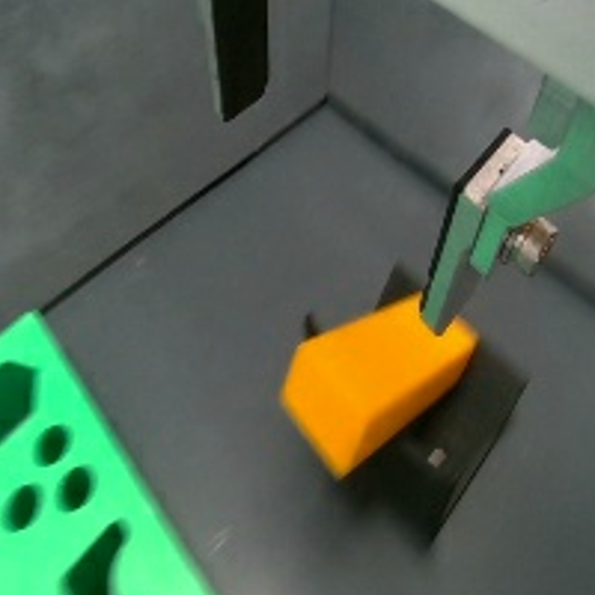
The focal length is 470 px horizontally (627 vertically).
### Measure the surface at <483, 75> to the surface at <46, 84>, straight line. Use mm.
411

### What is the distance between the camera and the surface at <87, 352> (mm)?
398

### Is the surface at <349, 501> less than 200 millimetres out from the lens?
No

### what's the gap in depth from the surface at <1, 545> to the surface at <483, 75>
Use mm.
179

